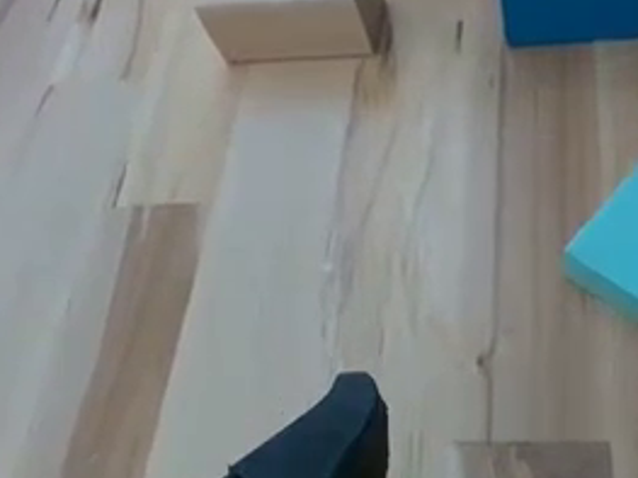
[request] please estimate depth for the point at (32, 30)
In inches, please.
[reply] around 14in
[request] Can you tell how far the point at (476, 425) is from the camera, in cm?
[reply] around 21cm
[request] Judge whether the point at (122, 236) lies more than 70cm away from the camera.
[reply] no
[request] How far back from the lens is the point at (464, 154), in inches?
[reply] around 10in
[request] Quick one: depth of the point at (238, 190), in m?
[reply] around 0.28m
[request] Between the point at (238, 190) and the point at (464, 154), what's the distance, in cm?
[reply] around 8cm
